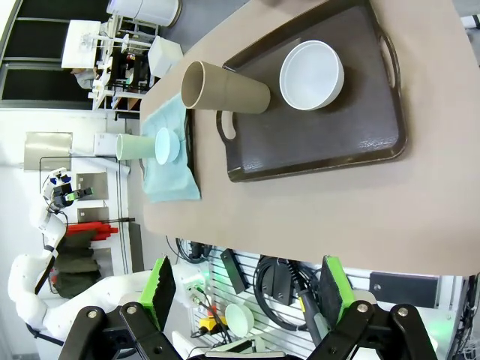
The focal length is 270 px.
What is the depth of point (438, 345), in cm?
33.2
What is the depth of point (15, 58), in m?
2.48
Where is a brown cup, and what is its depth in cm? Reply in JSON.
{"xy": [225, 88], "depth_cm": 45.9}
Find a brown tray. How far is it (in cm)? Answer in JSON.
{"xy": [322, 150], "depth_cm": 46.4}
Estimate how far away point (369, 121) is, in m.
0.38
